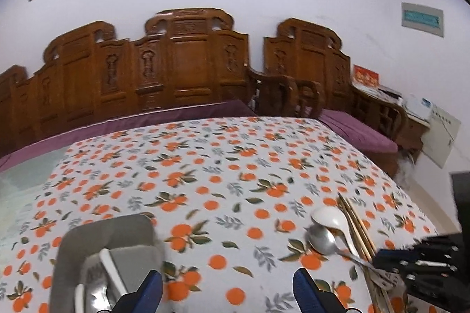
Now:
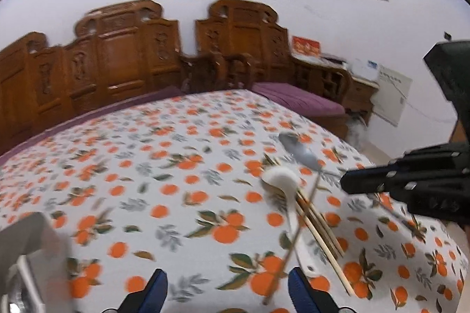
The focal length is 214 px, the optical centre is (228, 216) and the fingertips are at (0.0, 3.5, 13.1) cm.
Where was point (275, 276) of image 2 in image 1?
[345, 301]
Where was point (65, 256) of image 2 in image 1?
[161, 259]
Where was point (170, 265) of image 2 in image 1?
[267, 283]
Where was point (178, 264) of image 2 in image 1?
[273, 282]
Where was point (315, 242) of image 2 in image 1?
[374, 278]
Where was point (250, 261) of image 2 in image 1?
[328, 287]
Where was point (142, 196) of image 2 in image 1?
[236, 215]
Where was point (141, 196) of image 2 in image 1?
[236, 215]
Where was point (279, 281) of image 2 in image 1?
[347, 305]
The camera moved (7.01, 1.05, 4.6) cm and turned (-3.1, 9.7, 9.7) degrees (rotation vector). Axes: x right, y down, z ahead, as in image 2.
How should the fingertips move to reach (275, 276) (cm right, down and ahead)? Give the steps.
Same point in image 1: (345, 301)
Lens distortion: too large to triangulate
Estimated depth ≈ 19.3 cm
Right of the camera ≈ 4.4 cm
Down from the camera ≈ 5.6 cm
From the fingertips = (right, down, depth) - fingertips = (4.4, 5.6, 19.3) - (0.0, 3.5, 13.1) = (4.4, 2.1, 6.2) cm
Between the fingers? no
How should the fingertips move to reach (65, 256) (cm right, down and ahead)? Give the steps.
Same point in image 1: (161, 259)
Lens distortion: too large to triangulate
Estimated depth ≈ 18.3 cm
Right of the camera ≈ -18.1 cm
Down from the camera ≈ 4.3 cm
From the fingertips = (right, down, depth) - fingertips = (-18.1, 4.3, 18.3) - (0.0, 3.5, 13.1) = (-18.1, 0.8, 5.2) cm
Between the fingers? no
